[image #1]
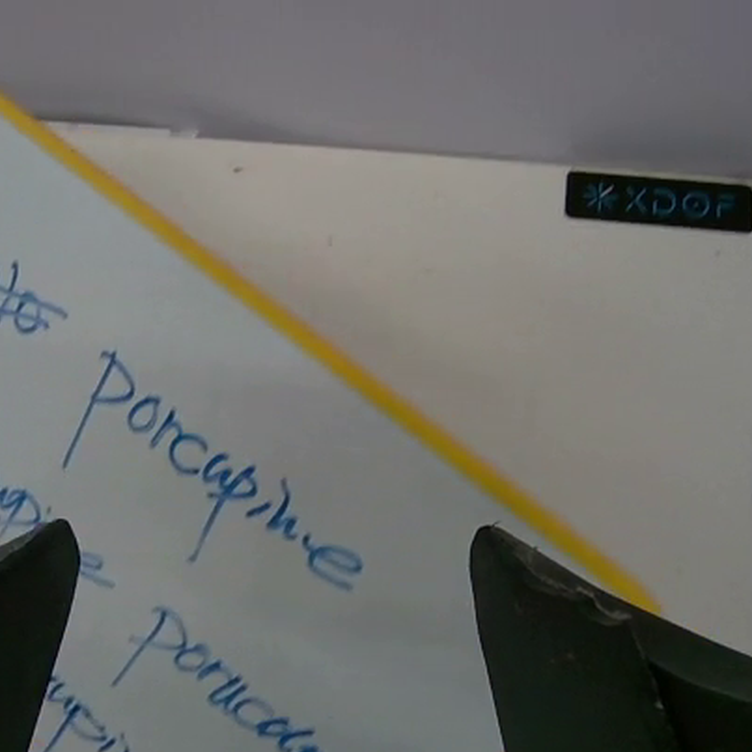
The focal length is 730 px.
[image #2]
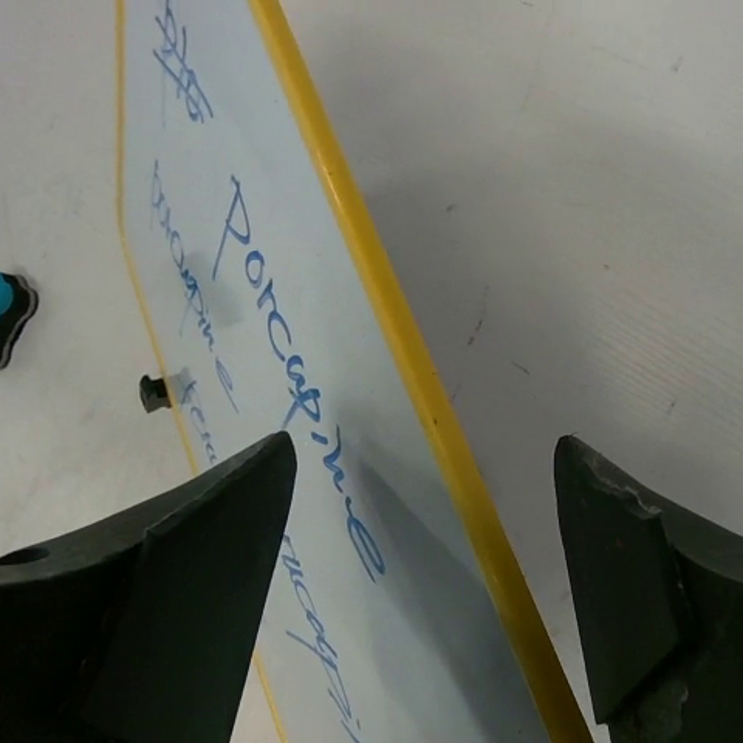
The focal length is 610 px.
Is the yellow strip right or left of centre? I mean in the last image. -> Right.
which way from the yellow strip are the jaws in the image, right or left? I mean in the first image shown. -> Right.
